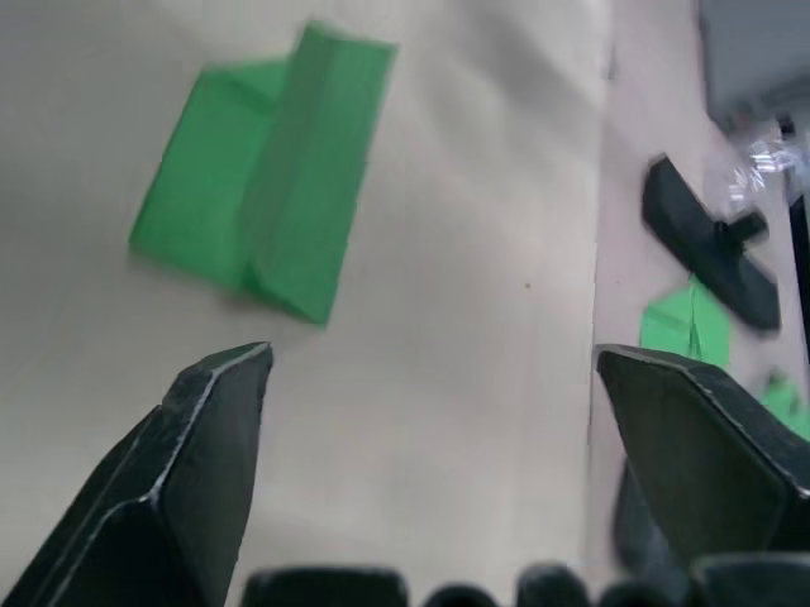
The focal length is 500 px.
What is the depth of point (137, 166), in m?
0.144
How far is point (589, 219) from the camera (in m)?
0.301
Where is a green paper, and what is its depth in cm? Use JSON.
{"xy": [251, 201], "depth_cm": 16.3}
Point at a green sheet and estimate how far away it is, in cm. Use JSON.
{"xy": [685, 323], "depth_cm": 32.7}
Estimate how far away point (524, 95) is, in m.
0.278
